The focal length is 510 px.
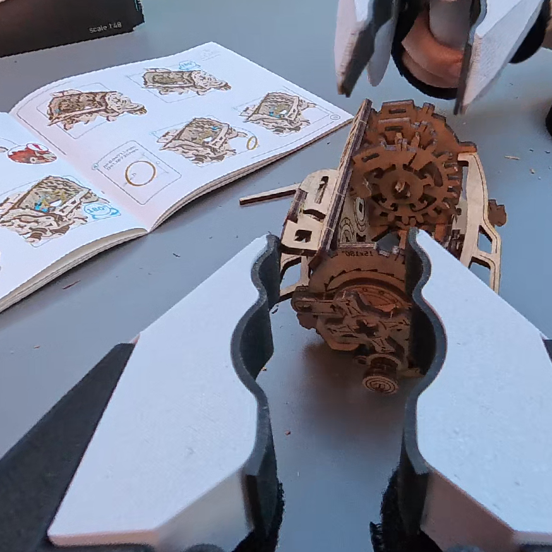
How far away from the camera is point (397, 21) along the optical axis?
0.239 meters

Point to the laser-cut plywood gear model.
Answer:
(386, 235)

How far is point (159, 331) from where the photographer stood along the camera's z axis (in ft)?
0.330

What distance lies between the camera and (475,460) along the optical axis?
6.8 centimetres

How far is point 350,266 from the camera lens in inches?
5.79

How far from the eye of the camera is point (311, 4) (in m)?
0.444

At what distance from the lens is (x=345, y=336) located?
0.164 meters

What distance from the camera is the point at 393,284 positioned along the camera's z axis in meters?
0.147
